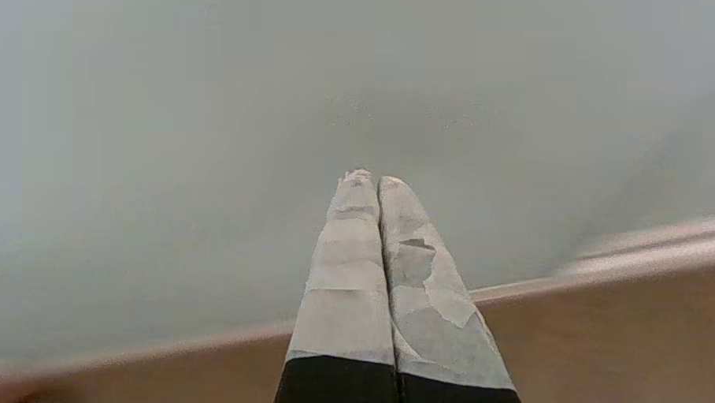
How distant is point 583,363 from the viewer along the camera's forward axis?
2.490ft

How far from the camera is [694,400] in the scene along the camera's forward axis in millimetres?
727

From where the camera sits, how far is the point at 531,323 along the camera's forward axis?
2.587 ft

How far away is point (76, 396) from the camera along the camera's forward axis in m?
0.847

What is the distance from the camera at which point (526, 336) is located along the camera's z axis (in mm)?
782

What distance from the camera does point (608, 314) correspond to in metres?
0.780

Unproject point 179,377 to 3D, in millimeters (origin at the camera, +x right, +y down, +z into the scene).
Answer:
(-302, 297, 833)

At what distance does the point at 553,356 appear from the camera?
0.768 m

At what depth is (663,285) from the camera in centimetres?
77.5

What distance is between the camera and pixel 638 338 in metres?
0.763
